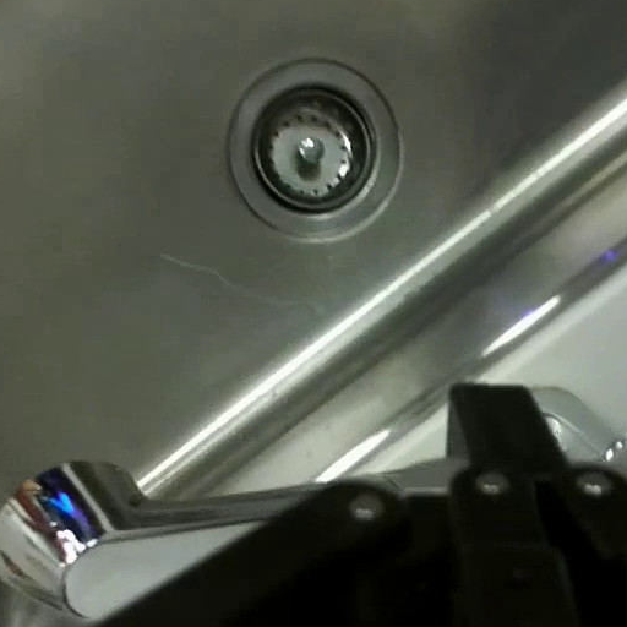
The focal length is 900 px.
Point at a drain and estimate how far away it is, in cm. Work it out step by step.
Location: (314, 134)
Edges: (314, 60), (314, 238)
Span in pixels = 238 - 60 = 178 px
Real span ≈ 11.4 cm
Depth = focal length * real span / span in pixels = 900 * 11.4 / 178 = 57.6 cm
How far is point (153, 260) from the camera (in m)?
0.59
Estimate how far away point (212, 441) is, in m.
0.61
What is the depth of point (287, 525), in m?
0.12
